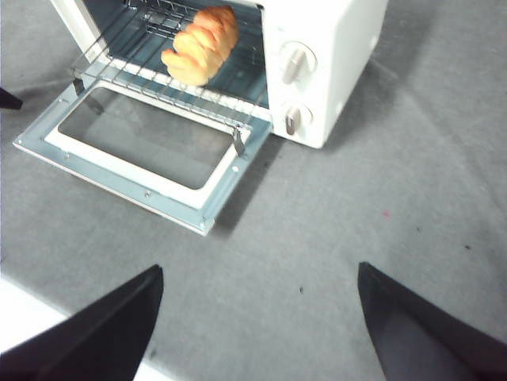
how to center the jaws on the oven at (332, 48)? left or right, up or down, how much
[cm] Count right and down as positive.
6.1, -7.4

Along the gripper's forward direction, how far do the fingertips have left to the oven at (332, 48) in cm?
22.4

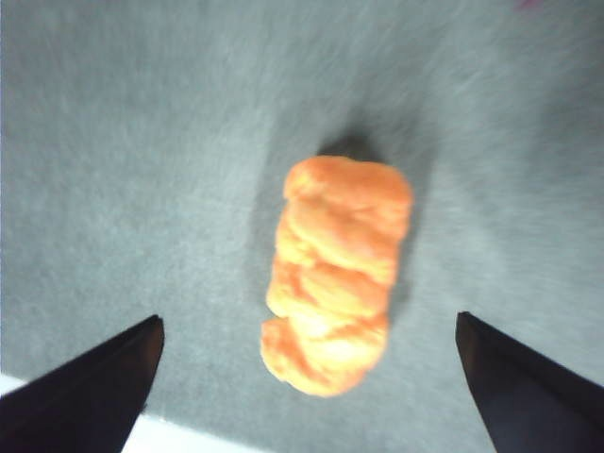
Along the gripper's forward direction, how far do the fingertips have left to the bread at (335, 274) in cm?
6.2

